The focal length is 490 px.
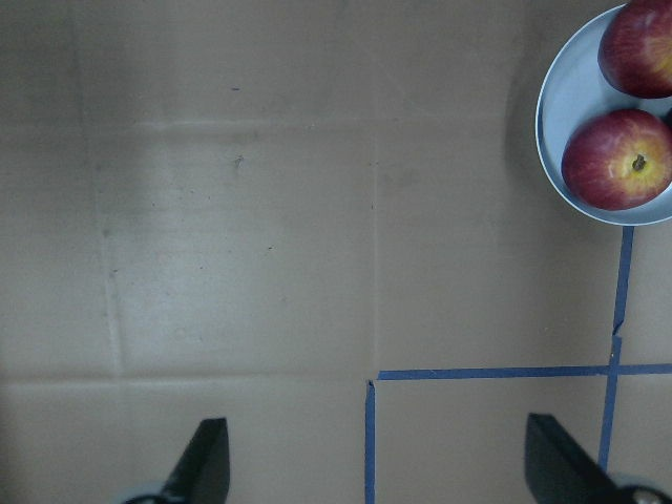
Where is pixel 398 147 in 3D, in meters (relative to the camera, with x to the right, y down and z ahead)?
(0.049, -0.089, 0.428)

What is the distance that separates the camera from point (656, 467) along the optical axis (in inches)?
19.43

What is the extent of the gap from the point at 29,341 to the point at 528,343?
1.562 feet

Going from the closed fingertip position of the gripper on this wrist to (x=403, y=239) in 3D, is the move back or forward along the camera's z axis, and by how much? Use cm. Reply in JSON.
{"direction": "forward", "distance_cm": 28.4}

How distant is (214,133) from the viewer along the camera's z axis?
0.424m

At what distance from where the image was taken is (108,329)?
45.8 cm

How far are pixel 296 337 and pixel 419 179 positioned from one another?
18.7cm

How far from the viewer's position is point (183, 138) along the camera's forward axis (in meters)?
0.425

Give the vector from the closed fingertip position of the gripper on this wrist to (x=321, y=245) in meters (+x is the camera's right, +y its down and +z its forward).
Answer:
(-0.030, -0.063, 0.285)

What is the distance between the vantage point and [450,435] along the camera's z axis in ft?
1.588

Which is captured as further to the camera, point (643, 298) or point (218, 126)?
point (643, 298)

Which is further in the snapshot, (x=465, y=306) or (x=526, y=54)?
(x=465, y=306)

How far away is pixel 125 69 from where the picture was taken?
1.355 feet

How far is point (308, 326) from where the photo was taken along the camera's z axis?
0.460 m

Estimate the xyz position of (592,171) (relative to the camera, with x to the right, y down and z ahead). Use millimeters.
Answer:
(194, -60, 376)

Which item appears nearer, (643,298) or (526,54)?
(526,54)

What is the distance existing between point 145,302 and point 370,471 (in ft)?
0.913

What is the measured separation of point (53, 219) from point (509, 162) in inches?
16.26

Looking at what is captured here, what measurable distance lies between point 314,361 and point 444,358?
0.125 metres

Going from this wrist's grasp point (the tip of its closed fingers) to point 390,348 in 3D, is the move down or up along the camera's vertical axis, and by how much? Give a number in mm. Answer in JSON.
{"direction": "down", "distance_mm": 35}

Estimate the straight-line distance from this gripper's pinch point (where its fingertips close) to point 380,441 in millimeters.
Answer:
352

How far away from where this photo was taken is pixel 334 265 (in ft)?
1.471

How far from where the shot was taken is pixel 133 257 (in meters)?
0.445

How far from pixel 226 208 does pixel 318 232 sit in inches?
3.38

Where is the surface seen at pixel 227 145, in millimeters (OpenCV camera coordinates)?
(-101, -91, 426)
